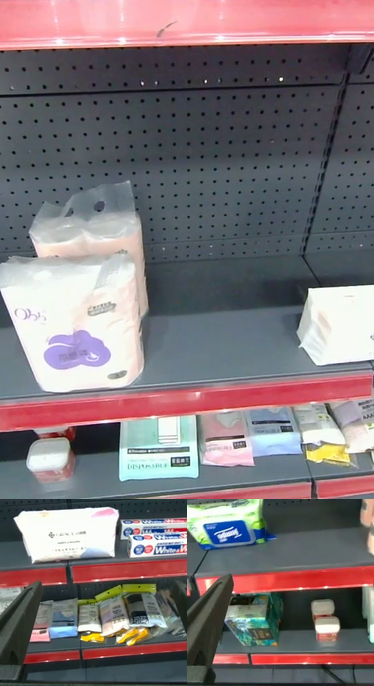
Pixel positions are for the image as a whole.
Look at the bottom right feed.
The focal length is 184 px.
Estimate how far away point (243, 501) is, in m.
0.386
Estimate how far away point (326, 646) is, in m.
0.664
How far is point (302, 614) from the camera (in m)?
0.768
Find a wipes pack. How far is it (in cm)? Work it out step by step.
Location: (224, 520)
Edge pixels: (219, 502), (226, 547)
Size in the image = √((226 − 219)² + (547 − 502)²) = 46 px
Real size ≈ 9.7 cm
Distance = focal length × real size / size in the image = 184 × 9.7 / 46 = 38.8 cm
